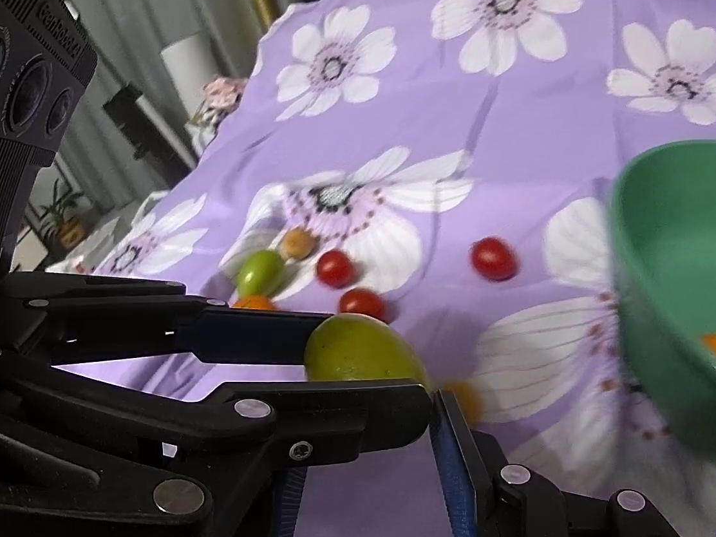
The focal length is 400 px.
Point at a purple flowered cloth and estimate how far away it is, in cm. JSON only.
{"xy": [419, 113], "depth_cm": 49.2}
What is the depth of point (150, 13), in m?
1.040
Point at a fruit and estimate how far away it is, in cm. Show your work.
Position in the image: (494, 261)
Edge pixels: (476, 243), (511, 277)
Apparent size = sqrt((511 - 476)^2 + (277 - 243)^2) = 49 px
Real size ≈ 3.1 cm
Depth = focal length * real size / apparent size = 400 * 3.1 / 49 = 25.3 cm
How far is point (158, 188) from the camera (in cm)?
176.5
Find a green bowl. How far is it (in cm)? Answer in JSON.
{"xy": [695, 241], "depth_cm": 20.3}
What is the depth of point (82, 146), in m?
1.701
